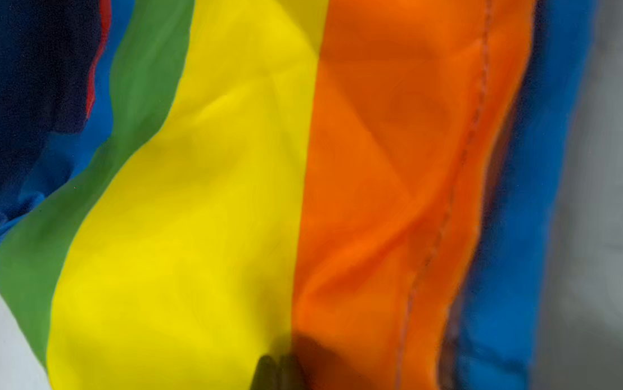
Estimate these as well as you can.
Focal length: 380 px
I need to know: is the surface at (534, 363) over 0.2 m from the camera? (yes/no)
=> No.
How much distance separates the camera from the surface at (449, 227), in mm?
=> 80 mm.
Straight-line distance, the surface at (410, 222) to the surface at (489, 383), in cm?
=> 3.1 cm.
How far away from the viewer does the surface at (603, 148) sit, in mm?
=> 71 mm.
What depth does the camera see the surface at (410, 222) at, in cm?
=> 8.3 cm.
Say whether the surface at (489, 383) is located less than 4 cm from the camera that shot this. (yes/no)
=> No.
